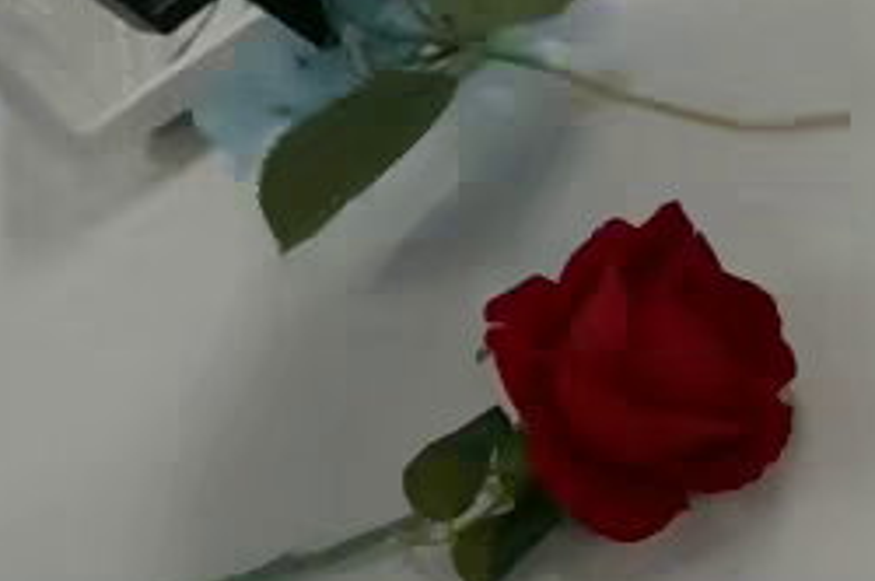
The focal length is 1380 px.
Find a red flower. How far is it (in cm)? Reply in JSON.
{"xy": [649, 372], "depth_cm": 39.6}
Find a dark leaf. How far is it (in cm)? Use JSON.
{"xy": [484, 554], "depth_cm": 44.1}
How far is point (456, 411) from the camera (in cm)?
50.2
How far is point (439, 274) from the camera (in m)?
0.557
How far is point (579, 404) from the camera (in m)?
0.400
